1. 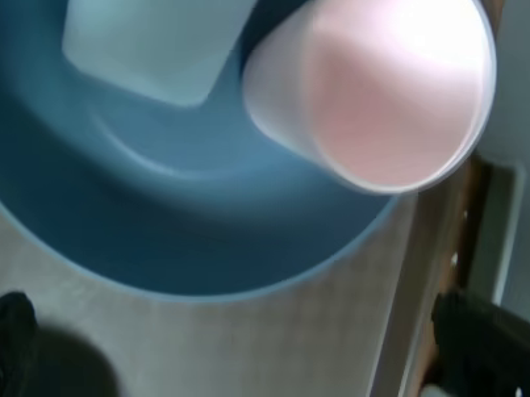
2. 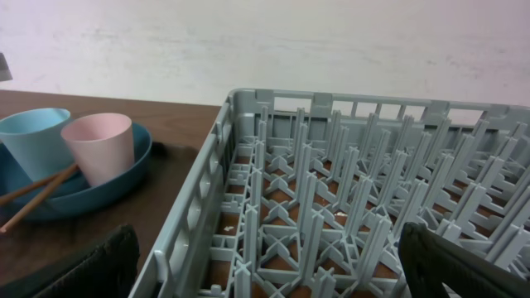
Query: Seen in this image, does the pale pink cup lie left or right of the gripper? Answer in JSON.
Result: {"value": "left"}
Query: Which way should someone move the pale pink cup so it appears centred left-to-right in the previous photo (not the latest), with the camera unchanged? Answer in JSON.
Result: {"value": "left"}
